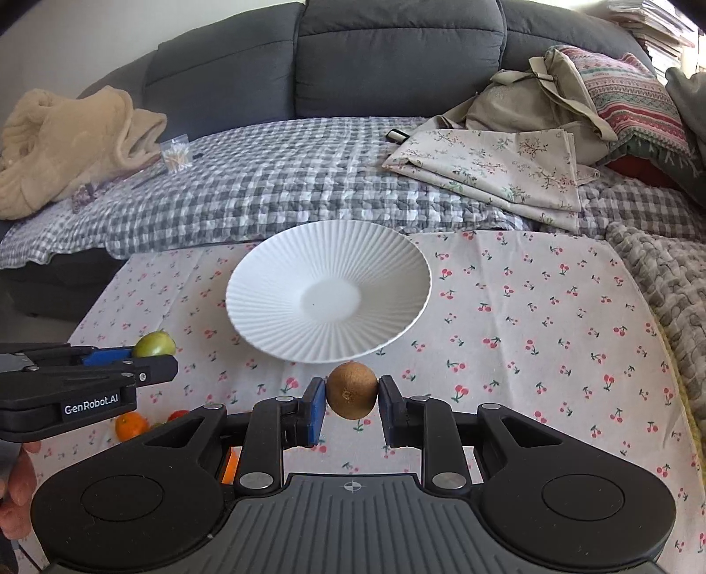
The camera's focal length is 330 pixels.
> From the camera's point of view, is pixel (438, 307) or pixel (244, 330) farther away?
pixel (438, 307)
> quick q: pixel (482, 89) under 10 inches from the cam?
no
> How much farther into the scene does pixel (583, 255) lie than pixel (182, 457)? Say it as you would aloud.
twelve inches
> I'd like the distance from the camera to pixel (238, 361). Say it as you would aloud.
thirteen inches
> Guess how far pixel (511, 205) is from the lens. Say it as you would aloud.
sixteen inches
